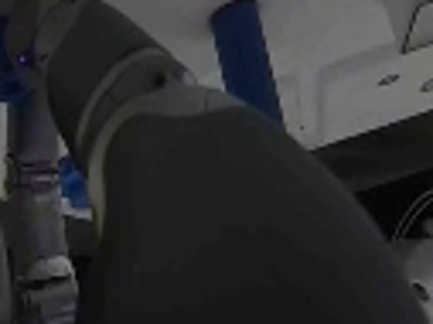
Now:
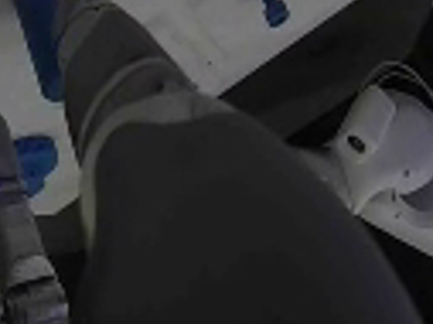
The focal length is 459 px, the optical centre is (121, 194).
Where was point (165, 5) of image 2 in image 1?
[302, 67]
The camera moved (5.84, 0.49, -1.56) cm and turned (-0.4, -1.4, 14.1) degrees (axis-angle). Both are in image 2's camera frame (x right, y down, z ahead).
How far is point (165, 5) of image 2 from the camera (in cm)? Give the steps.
In image 1: (302, 67)
Lens distortion: too large to triangulate
Depth by eye ≈ 23.2 cm
